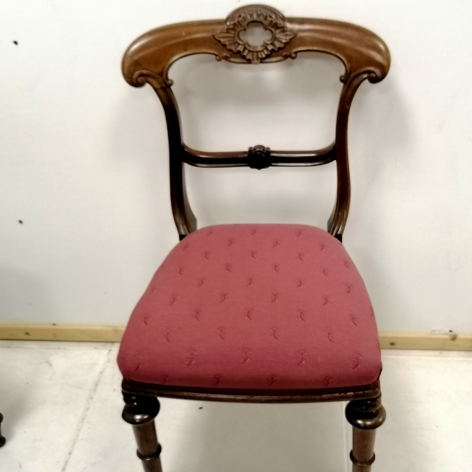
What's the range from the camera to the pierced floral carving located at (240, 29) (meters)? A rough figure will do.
I'd estimate 1.40 meters.
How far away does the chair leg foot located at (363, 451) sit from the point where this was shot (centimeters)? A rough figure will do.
Close to 141 centimeters.
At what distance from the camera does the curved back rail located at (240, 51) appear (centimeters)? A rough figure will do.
Somewhere near 141 centimeters.
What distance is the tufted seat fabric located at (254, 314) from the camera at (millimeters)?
Roughly 1347 millimeters from the viewpoint.
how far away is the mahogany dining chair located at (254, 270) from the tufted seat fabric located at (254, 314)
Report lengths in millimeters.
The distance is about 115 millimeters.
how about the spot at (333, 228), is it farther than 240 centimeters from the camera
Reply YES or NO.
NO
